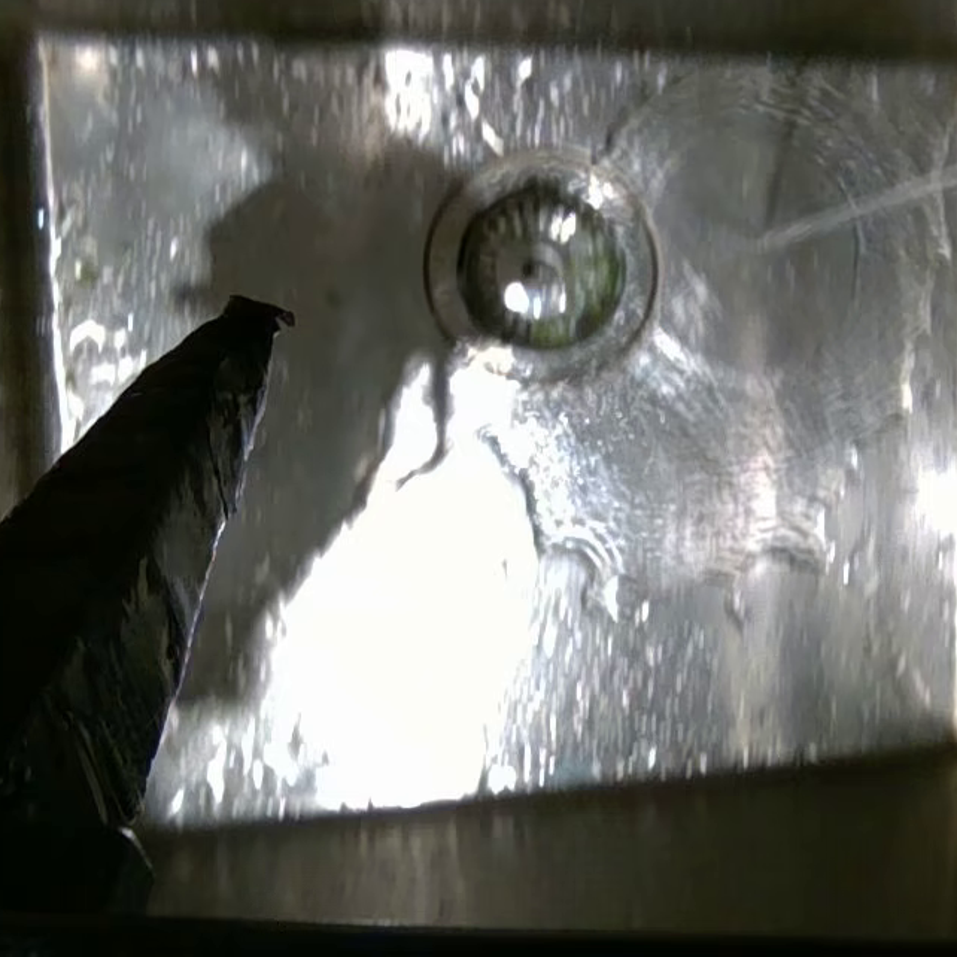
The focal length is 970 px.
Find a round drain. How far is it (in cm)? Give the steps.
Location: (537, 243)
Edge pixels: (428, 290), (651, 241)
Size in the image = √((651 - 428)² + (290 - 241)²) = 228 px
Actual size ≈ 11.6 cm
Distance from the camera = focal length · actual size / size in the image = 970 · 11.6 / 228 = 49.4 cm
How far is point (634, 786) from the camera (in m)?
0.52
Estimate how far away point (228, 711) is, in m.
0.48
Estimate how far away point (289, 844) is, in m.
0.49
